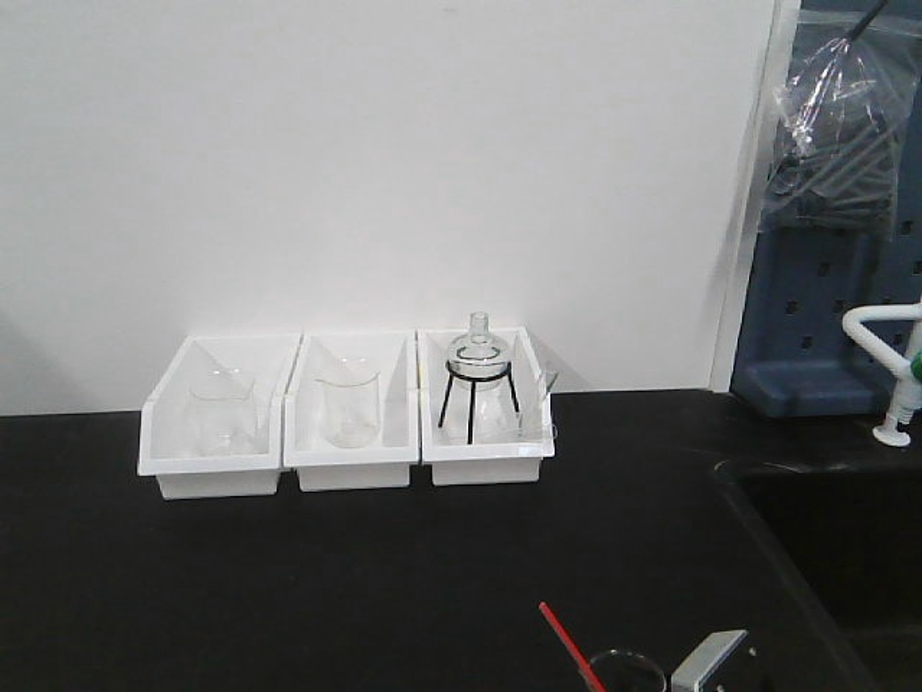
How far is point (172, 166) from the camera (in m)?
0.896
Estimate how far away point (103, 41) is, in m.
0.824
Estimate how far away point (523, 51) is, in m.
0.864
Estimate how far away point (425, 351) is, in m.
0.981
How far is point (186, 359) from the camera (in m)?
0.952
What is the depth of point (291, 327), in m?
0.985
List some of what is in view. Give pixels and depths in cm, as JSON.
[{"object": "white lab faucet green knobs", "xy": [885, 356], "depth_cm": 77.2}, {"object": "blue-grey pegboard drying rack", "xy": [795, 358], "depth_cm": 104.8}, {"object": "small glass beaker right bin", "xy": [535, 404], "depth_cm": 83.9}, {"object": "plastic bag of black pegs", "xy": [846, 90], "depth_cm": 86.8}]
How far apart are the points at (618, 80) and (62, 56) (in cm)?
66.7
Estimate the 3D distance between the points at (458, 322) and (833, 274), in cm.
52.6
